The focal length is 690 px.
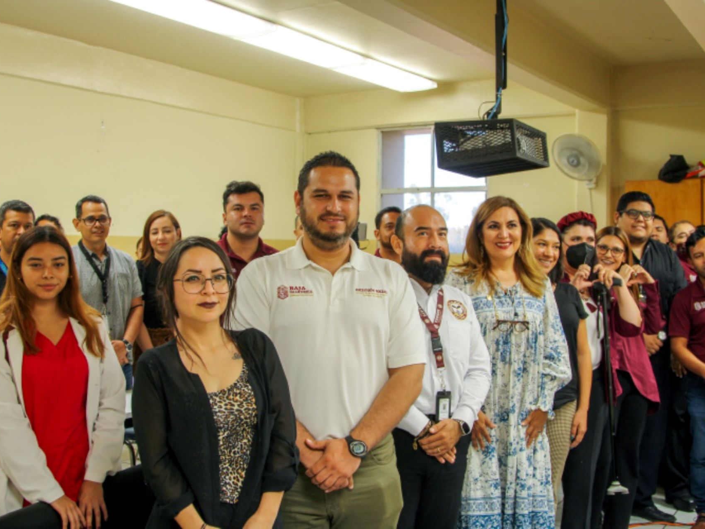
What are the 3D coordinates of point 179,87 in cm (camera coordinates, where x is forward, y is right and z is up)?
(793, -200, 204)

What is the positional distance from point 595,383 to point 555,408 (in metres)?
0.39

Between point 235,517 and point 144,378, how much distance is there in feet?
1.41

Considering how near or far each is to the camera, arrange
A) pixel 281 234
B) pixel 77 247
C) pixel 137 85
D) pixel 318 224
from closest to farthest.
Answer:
1. pixel 318 224
2. pixel 77 247
3. pixel 137 85
4. pixel 281 234

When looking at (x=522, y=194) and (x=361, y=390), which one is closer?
(x=361, y=390)

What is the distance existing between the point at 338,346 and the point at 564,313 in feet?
4.60

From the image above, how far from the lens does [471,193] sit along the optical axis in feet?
28.7

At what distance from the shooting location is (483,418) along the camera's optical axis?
266 centimetres

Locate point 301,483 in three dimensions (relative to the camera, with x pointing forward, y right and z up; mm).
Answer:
(2032, -150, -645)

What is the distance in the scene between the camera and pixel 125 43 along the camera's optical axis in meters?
6.92

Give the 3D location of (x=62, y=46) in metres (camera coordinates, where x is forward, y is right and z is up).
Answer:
(6.71, -2.84, 2.13)

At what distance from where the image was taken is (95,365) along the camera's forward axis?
230 centimetres

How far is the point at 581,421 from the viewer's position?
3.05 meters

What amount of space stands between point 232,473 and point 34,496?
2.33 ft

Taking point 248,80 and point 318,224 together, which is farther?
point 248,80

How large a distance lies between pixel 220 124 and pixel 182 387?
23.4 ft

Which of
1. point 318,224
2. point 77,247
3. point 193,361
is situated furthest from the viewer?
point 77,247

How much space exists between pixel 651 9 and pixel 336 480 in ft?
17.1

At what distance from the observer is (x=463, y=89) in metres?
8.42

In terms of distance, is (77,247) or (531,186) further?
(531,186)

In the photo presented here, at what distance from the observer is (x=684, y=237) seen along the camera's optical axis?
533 cm

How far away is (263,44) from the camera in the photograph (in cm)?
634

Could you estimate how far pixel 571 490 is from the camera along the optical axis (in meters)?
3.05
